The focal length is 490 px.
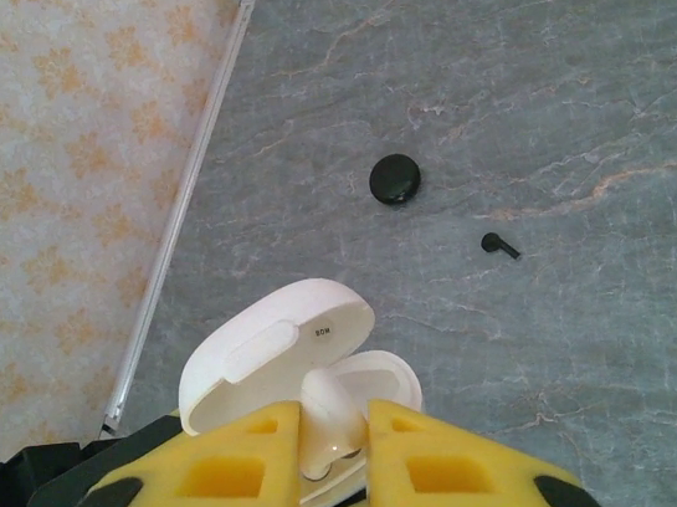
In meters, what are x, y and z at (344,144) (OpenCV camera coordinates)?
(0.006, -0.115, 0.509)

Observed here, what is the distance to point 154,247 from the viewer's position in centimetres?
68.6

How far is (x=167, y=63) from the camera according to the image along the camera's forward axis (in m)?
0.64

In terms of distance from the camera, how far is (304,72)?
1.838 ft

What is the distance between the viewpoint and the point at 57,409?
611 mm

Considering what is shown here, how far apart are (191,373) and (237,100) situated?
1.835ft

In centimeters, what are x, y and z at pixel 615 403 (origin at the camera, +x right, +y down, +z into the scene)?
(19.6, 10.6, 34.5)

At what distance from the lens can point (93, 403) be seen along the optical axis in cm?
65.4

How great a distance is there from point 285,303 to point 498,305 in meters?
0.33

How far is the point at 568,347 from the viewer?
0.37m

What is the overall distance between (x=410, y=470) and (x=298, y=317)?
39mm

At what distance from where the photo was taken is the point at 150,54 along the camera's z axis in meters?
0.62

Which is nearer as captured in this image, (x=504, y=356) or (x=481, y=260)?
(x=504, y=356)

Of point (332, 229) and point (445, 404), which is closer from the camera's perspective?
point (445, 404)

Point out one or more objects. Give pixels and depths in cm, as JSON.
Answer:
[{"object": "black earbud", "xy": [501, 245], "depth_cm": 40.1}, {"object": "white earbud", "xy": [331, 399], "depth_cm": 9.9}]

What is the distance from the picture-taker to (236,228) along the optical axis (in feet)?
1.83

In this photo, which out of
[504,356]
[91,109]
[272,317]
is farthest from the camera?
[91,109]

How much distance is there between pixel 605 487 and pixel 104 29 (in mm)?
670
